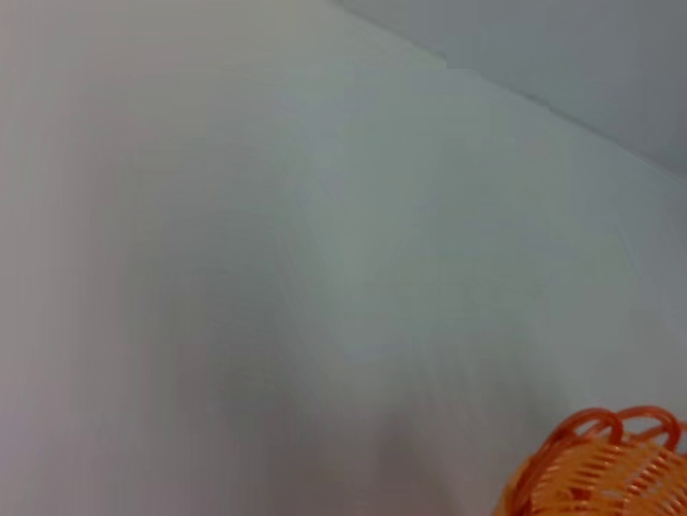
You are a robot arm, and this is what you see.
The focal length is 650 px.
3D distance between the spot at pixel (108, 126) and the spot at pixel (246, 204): 2 in
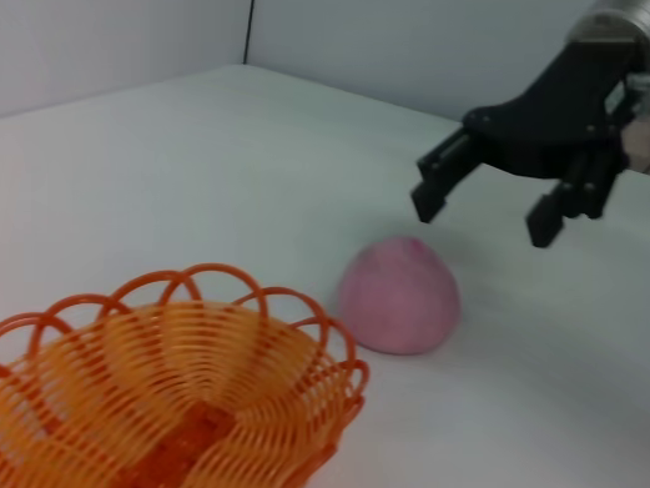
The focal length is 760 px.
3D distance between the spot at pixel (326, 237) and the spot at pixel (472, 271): 4 in
